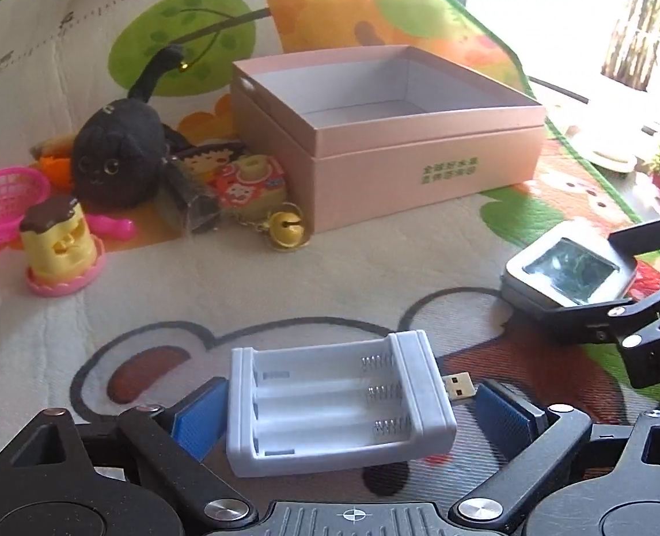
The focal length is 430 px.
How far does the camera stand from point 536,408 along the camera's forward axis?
10.6 centimetres

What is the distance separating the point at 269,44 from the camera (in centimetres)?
42.2

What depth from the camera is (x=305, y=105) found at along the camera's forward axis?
40.6cm

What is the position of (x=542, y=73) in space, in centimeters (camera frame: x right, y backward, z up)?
(125.9, -217.8, 118.7)

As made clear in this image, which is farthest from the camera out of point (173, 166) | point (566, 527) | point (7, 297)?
point (173, 166)

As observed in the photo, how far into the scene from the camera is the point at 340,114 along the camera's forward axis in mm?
412

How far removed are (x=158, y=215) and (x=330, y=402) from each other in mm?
203

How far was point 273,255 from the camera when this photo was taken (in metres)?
0.25

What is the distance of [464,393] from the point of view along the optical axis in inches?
6.61

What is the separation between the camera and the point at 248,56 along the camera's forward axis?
0.42 meters

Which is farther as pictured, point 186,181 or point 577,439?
point 186,181

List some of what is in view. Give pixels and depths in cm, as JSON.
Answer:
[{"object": "white battery charger", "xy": [337, 405], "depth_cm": 14.5}, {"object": "play mat", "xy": [294, 274], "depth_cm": 23.6}]

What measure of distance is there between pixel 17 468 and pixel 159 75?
31.1 centimetres

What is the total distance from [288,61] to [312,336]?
0.943 ft

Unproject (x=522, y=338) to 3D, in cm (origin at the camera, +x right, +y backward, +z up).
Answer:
(9.6, -19.8, -3.5)

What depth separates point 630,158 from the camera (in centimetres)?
159.1

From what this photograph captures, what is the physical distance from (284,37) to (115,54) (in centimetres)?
19.0
